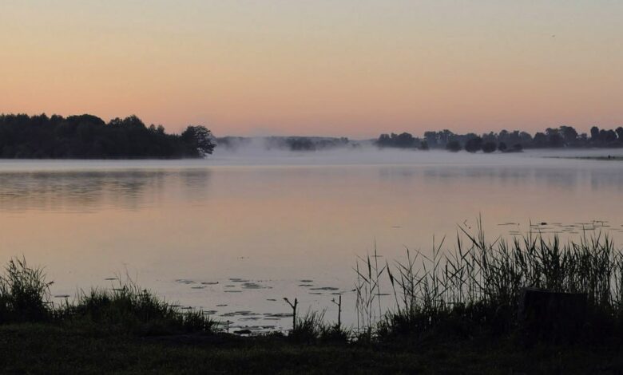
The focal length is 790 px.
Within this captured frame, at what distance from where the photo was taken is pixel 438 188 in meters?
42.7

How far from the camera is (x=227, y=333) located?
8.95 meters

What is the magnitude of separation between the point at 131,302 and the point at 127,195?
94.0 ft

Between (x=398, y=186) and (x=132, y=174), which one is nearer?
(x=398, y=186)

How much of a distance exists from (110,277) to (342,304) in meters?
4.90

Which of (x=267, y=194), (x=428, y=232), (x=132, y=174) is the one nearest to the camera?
(x=428, y=232)

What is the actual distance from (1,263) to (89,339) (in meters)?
8.65

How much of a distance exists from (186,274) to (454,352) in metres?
7.74

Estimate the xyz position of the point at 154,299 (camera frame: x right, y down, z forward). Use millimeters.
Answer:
(-1973, 1410, 9922)

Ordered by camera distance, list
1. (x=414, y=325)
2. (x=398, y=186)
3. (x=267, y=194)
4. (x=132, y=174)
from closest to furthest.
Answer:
(x=414, y=325)
(x=267, y=194)
(x=398, y=186)
(x=132, y=174)

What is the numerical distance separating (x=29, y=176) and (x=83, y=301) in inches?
2106

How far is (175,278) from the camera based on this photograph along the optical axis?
1405cm

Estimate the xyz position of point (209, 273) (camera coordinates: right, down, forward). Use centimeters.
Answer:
(-189, 160, 1469)

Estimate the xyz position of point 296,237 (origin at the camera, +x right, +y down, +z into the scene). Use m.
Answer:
(-0.38, 1.29, 20.45)

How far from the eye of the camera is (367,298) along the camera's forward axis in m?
12.0

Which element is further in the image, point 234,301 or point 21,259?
point 21,259

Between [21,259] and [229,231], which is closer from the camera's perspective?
[21,259]

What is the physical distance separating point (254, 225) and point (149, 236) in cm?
389

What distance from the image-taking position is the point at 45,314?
9.62 meters

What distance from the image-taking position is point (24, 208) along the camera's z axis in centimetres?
2928

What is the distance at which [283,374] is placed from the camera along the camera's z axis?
6875 mm

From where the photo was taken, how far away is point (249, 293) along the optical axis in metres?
12.5

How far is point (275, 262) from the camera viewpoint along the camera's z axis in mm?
15945
